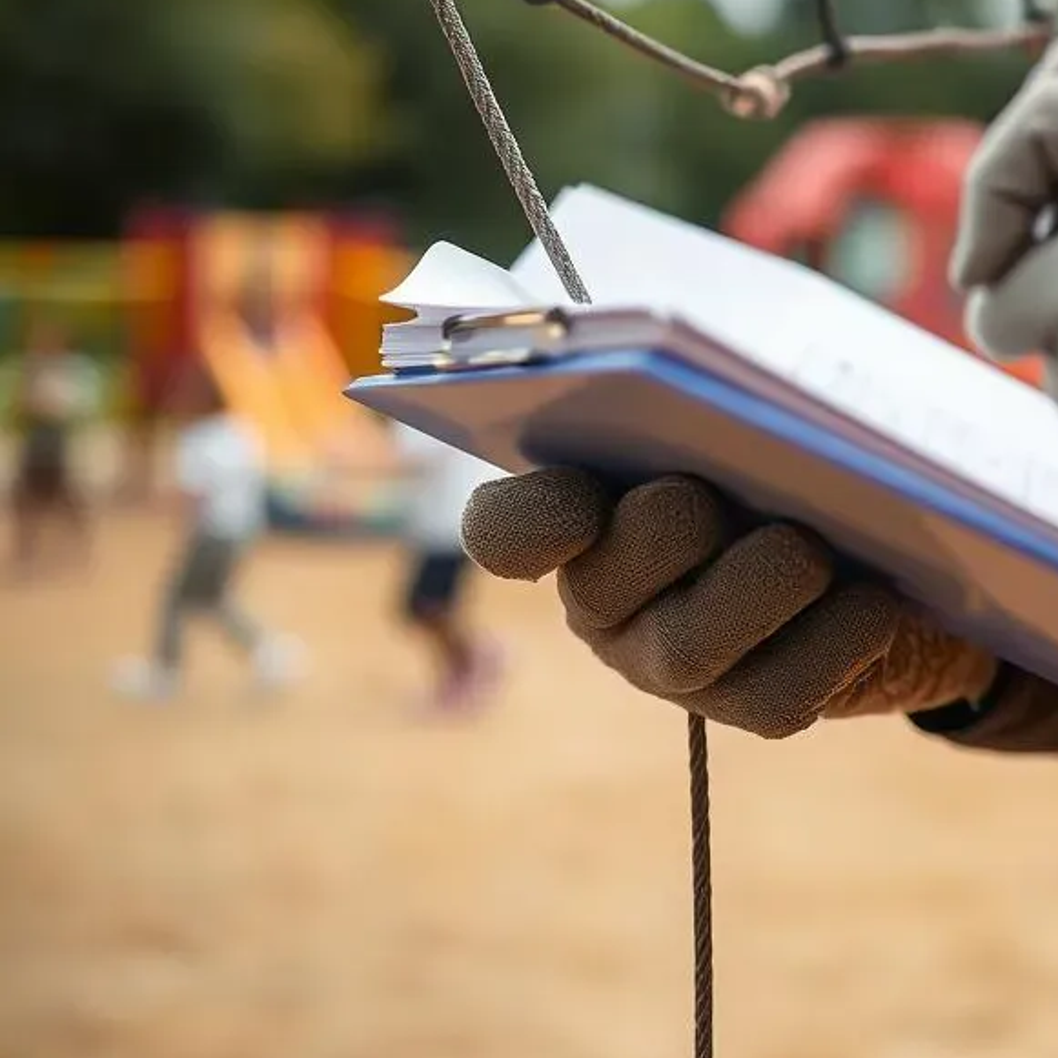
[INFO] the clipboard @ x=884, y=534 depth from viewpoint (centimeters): 74.9
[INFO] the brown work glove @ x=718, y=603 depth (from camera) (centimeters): 79.9
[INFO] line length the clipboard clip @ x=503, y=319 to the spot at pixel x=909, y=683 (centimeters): 27.9
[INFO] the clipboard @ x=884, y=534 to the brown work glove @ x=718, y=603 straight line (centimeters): 7.3
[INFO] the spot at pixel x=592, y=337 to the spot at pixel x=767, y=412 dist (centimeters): 4.7
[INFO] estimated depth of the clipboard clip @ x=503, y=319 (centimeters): 72.2
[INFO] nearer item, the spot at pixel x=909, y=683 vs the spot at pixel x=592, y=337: spot at pixel x=592, y=337
